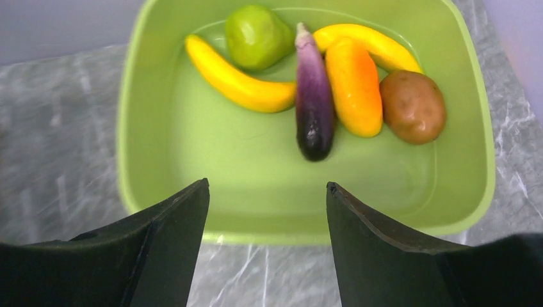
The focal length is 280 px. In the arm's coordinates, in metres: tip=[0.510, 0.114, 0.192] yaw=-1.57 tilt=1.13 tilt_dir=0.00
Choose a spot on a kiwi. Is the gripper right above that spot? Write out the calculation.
Kiwi: at (413, 105)
Going straight down, the gripper lands at: (271, 207)
Offset right in the picture ≈ 0.154 m
Offset up in the picture ≈ 0.106 m
Picture right, in the arm's axes = (cos(yaw), sin(yaw)) = (cos(-1.57), sin(-1.57)) = (0.001, -1.000)
Picture up, in the arm's axes = (-sin(yaw), cos(yaw)) = (1.000, 0.001)
Move = offset right × picture right + offset up × picture up = 0.154 × (0.001, -1.000) + 0.106 × (1.000, 0.001) = (0.106, -0.154) m
Target = tip + move = (0.510, 0.114) + (0.106, -0.154) = (0.616, -0.040) m
Distance to move = √(0.106² + (-0.154)²) = 0.187 m
Lined up (within 0.02 m)? 0.187 ≥ 0.02, so no
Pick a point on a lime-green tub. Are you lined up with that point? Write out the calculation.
Lime-green tub: at (128, 128)
Going straight down, the gripper lands at: (271, 207)
Offset right in the picture ≈ -0.133 m
Offset up in the picture ≈ 0.069 m
Picture right, in the arm's axes = (cos(yaw), sin(yaw)) = (cos(-1.57), sin(-1.57)) = (0.001, -1.000)
Picture up, in the arm's axes = (-sin(yaw), cos(yaw)) = (1.000, 0.001)
Move = offset right × picture right + offset up × picture up = -0.133 × (0.001, -1.000) + 0.069 × (1.000, 0.001) = (0.069, 0.133) m
Target = tip + move = (0.510, 0.114) + (0.069, 0.133) = (0.579, 0.247) m
Distance to move = √(0.069² + 0.133²) = 0.150 m
Lined up (within 0.02 m)? 0.150 ≥ 0.02, so no
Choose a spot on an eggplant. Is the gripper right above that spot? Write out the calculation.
Eggplant: at (313, 102)
Going straight down, the gripper lands at: (271, 207)
Offset right in the picture ≈ 0.046 m
Offset up in the picture ≈ 0.110 m
Picture right, in the arm's axes = (cos(yaw), sin(yaw)) = (cos(-1.57), sin(-1.57)) = (0.001, -1.000)
Picture up, in the arm's axes = (-sin(yaw), cos(yaw)) = (1.000, 0.001)
Move = offset right × picture right + offset up × picture up = 0.046 × (0.001, -1.000) + 0.110 × (1.000, 0.001) = (0.110, -0.046) m
Target = tip + move = (0.510, 0.114) + (0.110, -0.046) = (0.620, 0.068) m
Distance to move = √(0.110² + (-0.046)²) = 0.119 m
Lined up (within 0.02 m)? 0.119 ≥ 0.02, so no
